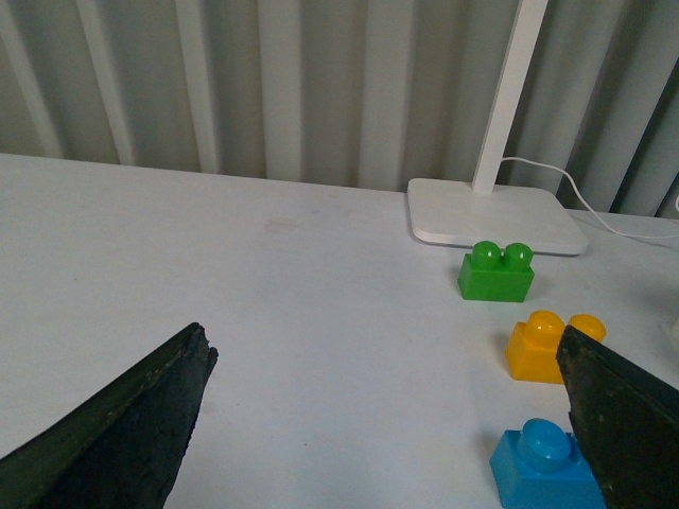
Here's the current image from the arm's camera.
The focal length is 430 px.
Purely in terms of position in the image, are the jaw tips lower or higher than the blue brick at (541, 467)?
The jaw tips are higher in the image.
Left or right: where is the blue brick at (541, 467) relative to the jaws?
For the blue brick at (541, 467), it's right.
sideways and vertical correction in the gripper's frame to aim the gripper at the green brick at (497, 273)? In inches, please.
You'd move 5.6 in to the right and 5.6 in down.
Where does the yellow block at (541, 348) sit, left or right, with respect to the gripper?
Right, judging by the image.
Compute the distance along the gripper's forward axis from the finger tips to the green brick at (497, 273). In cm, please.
26.7 cm along the approach axis.
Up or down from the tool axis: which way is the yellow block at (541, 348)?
Go down.
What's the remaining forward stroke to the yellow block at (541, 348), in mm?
That'd be 168 mm.
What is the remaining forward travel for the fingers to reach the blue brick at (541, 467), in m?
The blue brick at (541, 467) is 0.067 m ahead.
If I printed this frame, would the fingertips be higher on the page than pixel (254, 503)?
Yes.
